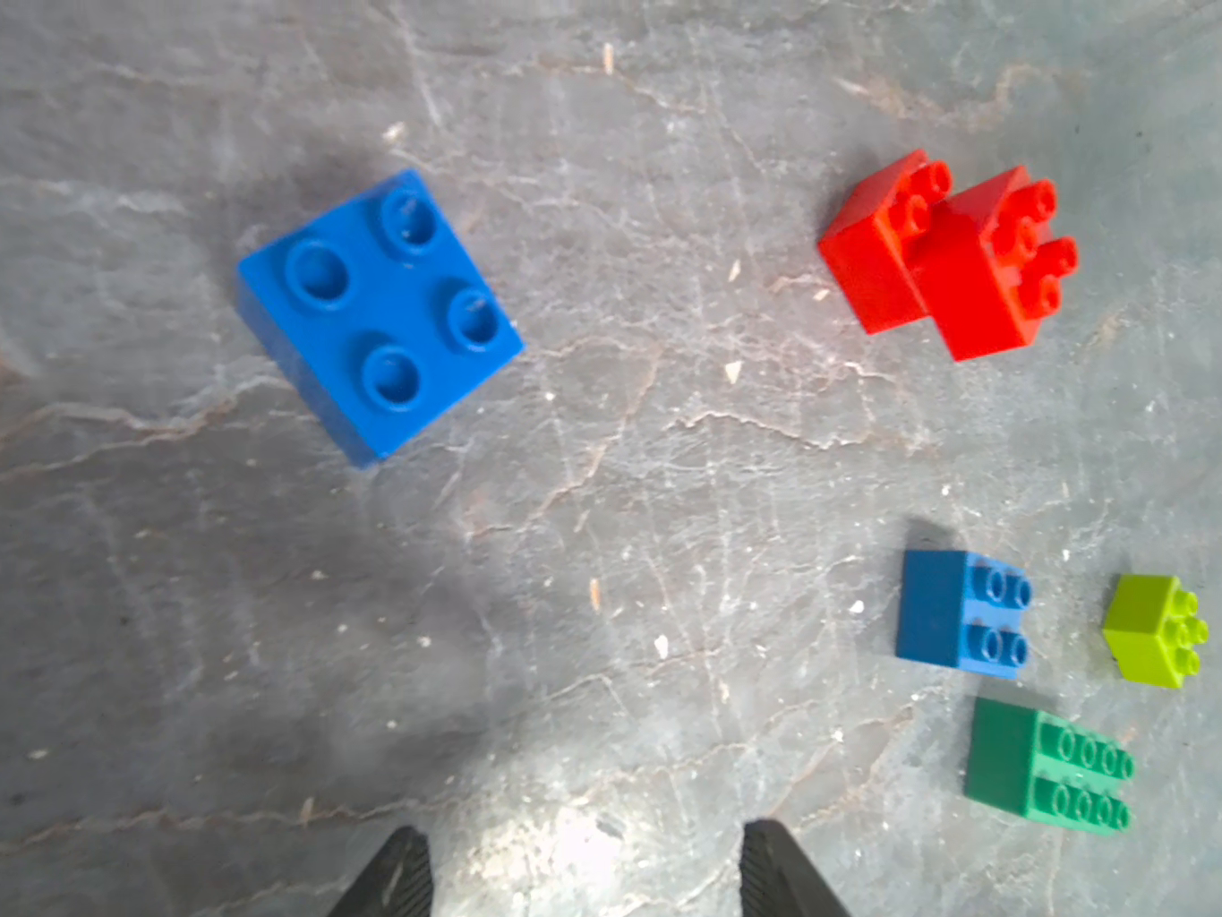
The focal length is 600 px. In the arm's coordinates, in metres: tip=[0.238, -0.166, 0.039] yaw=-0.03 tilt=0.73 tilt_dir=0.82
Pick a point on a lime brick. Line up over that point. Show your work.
Lime brick: pixel (1157, 629)
Spot straight below the gripper: (505, 801)
Gap right in the picture ≈ 0.275 m
Gap up in the picture ≈ 0.017 m
Picture right, in the arm's axes = (cos(yaw), sin(yaw)) = (cos(-0.03), sin(-0.03)) = (1.000, -0.030)
Picture up, in the arm's axes = (-sin(yaw), cos(yaw)) = (0.030, 1.000)
Move = gap right × picture right + gap up × picture up = 0.275 × (1.000, -0.030) + 0.017 × (0.030, 1.000) = (0.276, 0.009) m
Target = tip + move = (0.238, -0.166) + (0.276, 0.009) = (0.514, -0.157) m
Length of the move = √(0.276² + 0.009²) = 0.276 m
Lined up already (within 0.02 m)? 0.276 ≥ 0.02, so no
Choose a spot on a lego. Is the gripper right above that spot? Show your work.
Lego: pixel (369, 304)
Spot straight below the gripper: (505, 801)
Gap right in the picture ≈ -0.031 m
Gap up in the picture ≈ 0.081 m
Picture right, in the arm's axes = (cos(yaw), sin(yaw)) = (cos(-0.03), sin(-0.03)) = (1.000, -0.030)
Picture up, in the arm's axes = (-sin(yaw), cos(yaw)) = (0.030, 1.000)
Move = gap right × picture right + gap up × picture up = -0.031 × (1.000, -0.030) + 0.081 × (0.030, 1.000) = (-0.029, 0.082) m
Target = tip + move = (0.238, -0.166) + (-0.029, 0.082) = (0.209, -0.084) m
Length of the move = √((-0.029)² + 0.082²) = 0.087 m
Lined up (within 0.02 m)? 0.087 ≥ 0.02, so no
